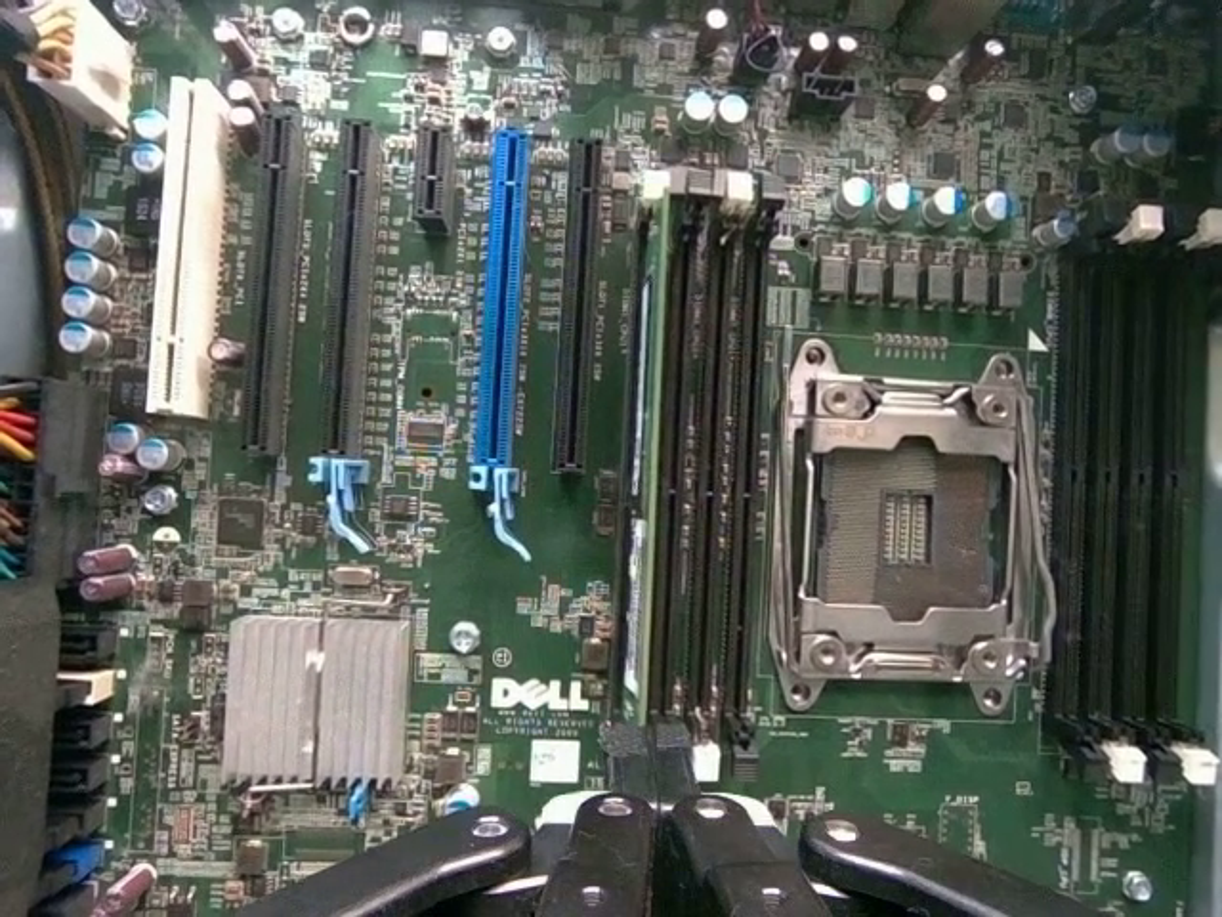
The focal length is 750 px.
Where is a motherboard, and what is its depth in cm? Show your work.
Location: (587, 371)
Edge pixels: (102, 458), (1203, 458)
Apparent size = 1203 - 102 = 1101 px
Real size ≈ 30.9 cm
Distance = focal length * real size / apparent size = 750 * 30.9 / 1101 = 21.0 cm
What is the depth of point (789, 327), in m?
0.202
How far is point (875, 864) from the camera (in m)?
0.085
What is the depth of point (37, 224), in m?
0.195
